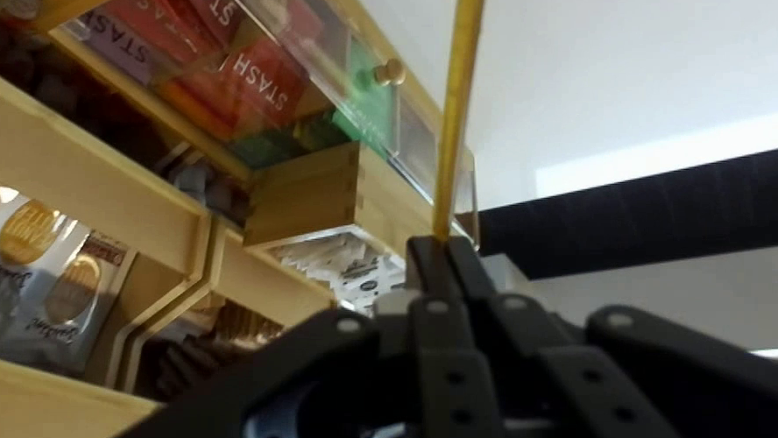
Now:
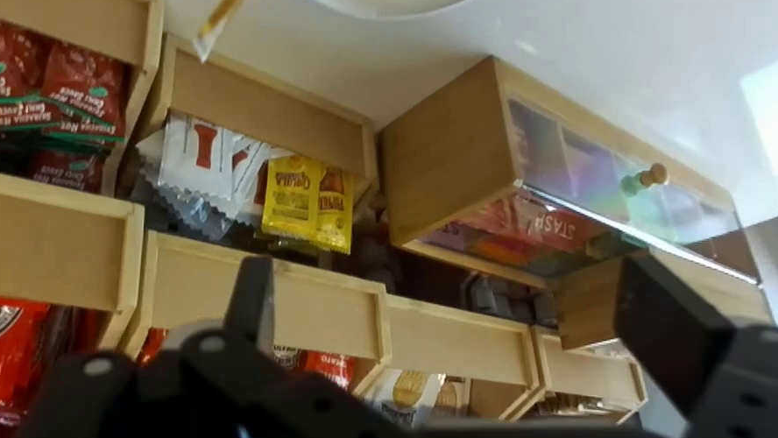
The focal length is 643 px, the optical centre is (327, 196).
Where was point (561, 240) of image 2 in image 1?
[266, 105]
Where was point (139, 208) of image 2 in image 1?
out of view
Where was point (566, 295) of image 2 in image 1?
[265, 187]
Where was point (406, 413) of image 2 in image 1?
[15, 272]
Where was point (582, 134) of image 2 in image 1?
out of view
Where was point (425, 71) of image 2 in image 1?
out of view
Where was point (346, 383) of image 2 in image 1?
out of view
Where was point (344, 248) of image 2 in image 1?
out of view
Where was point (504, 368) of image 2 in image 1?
[158, 244]
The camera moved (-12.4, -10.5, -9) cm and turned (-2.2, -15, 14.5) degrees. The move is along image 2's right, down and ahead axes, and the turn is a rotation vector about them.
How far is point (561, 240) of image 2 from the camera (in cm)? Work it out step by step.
In image 1: (266, 105)
Lens distortion: small
Without the rotation = (266, 105) rotated by (2.2, 15, -14.5) degrees = (409, 76)
Disparity in y = 76 - 240 = -164 px
Pixels from centre = 76 - 196 = -120 px
Depth = (focal length × move down - pixels from centre × move ahead) / disparity = (643 × (-10.5) - (-120) × (-9)) / (-164) = (-6751.5 - 1080) / (-164) = -7831.5 / (-164) = 47.8 cm
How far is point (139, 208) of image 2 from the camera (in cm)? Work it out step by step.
In image 1: out of view, so can't triangulate
Depth by eye ≈ 30.3 cm
